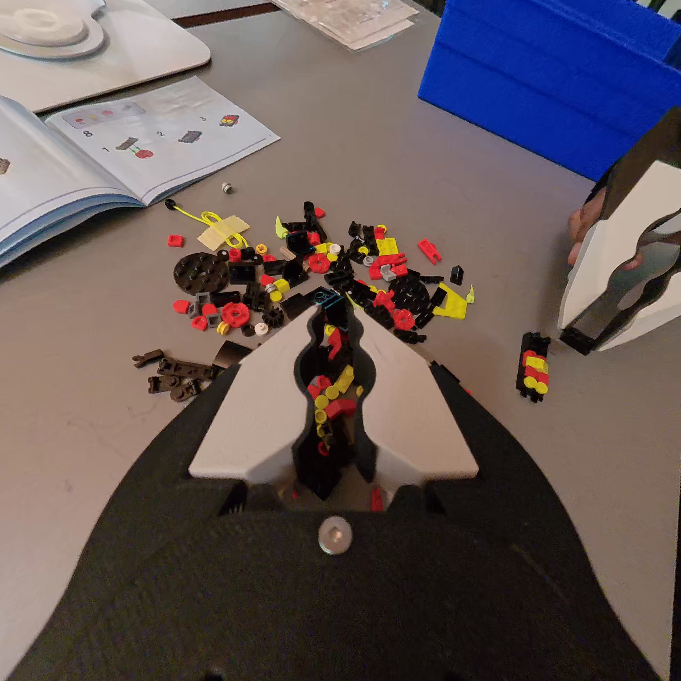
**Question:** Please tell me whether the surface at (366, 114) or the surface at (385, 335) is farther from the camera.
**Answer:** surface at (366, 114)

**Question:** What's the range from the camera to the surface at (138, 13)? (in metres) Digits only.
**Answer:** 0.282

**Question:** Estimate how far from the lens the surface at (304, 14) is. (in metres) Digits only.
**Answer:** 0.367

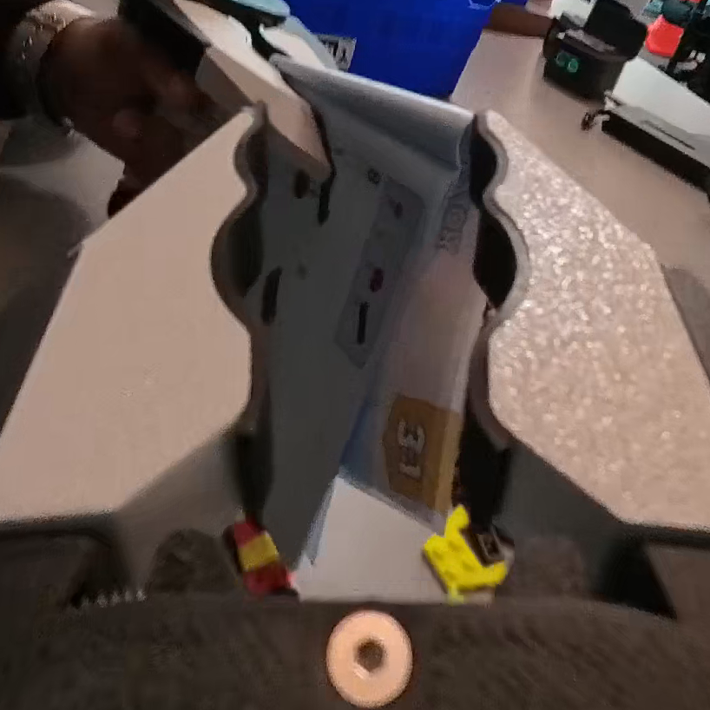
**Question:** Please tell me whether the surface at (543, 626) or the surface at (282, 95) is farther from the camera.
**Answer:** surface at (282, 95)

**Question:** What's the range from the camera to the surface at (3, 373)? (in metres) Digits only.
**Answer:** 0.080

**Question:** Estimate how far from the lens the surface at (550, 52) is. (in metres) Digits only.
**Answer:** 0.733

